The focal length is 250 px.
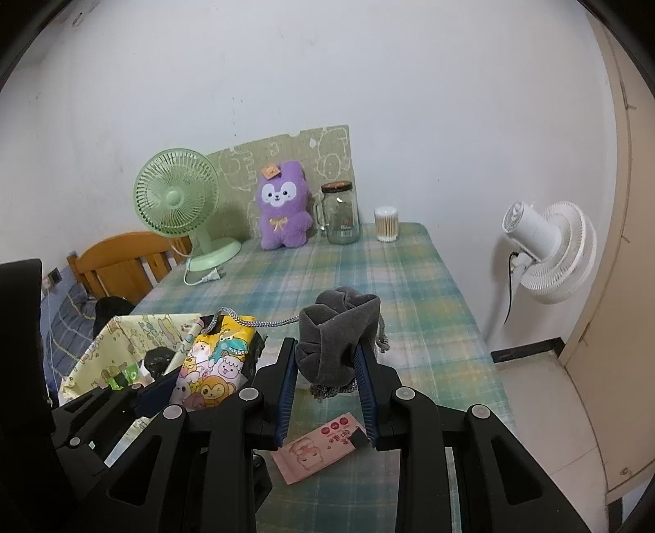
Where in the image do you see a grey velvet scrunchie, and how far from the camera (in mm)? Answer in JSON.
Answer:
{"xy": [336, 328], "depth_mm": 110}

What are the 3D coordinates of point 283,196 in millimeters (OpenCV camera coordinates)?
(-101, -206, 579)

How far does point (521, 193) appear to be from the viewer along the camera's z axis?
1.833 ft

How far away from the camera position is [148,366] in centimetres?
25.4

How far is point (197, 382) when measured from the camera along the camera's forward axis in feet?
0.441

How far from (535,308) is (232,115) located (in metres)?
1.289

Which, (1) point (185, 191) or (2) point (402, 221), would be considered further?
(2) point (402, 221)

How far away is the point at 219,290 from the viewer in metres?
0.502

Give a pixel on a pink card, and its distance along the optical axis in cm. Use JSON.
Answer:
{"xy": [319, 447], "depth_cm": 20.4}

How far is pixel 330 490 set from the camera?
0.559 feet

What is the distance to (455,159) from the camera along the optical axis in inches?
21.77

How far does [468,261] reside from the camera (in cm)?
70.6

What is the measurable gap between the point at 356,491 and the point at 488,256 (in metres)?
0.767

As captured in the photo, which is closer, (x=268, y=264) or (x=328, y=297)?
(x=328, y=297)

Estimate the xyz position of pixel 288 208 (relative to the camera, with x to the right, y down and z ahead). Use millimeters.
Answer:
(-88, -176, 584)

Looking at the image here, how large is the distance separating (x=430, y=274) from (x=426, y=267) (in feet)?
0.074

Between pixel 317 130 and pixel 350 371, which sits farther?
pixel 317 130

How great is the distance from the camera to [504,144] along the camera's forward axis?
0.496 metres

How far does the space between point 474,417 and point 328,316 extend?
0.259 feet
